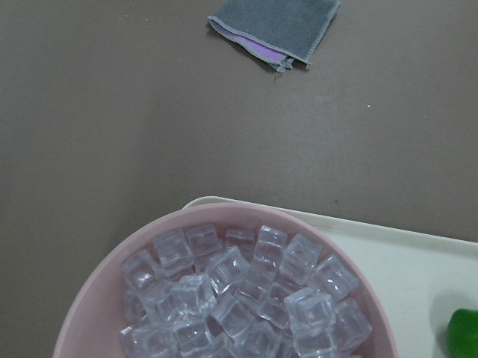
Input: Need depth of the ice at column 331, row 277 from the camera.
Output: 22 cm.
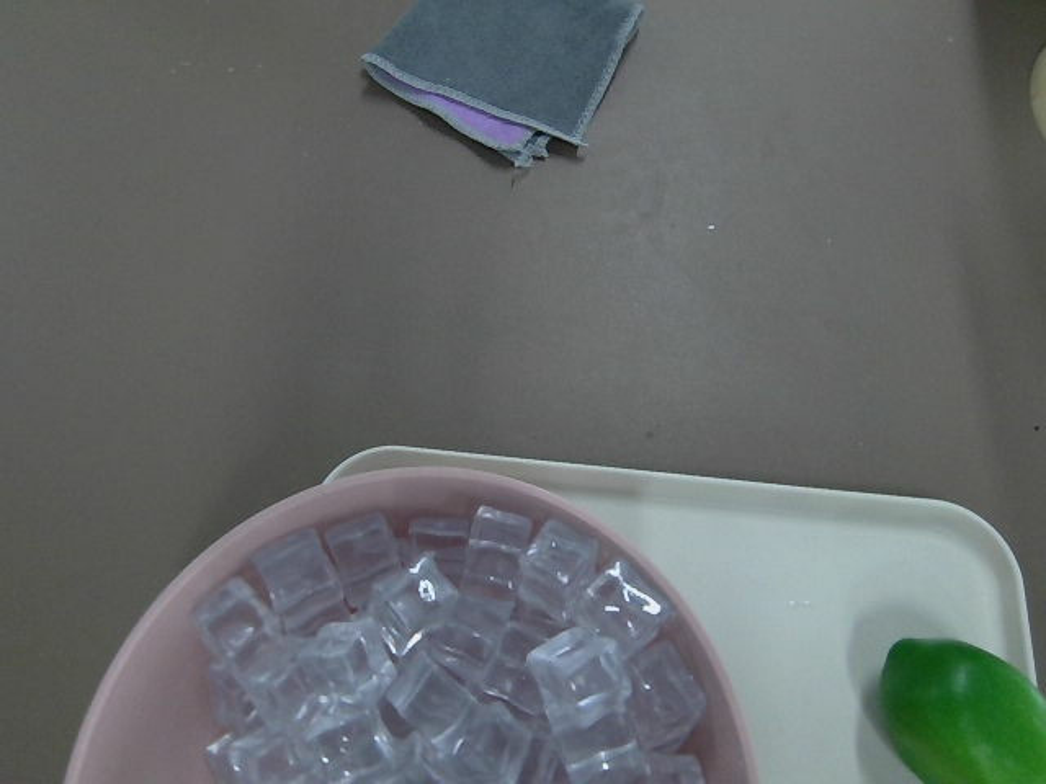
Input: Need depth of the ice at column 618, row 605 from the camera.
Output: 24 cm.
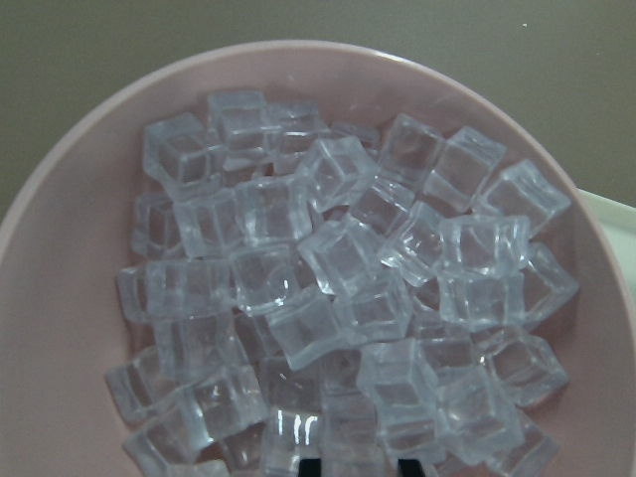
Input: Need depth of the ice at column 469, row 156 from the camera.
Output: 18 cm.
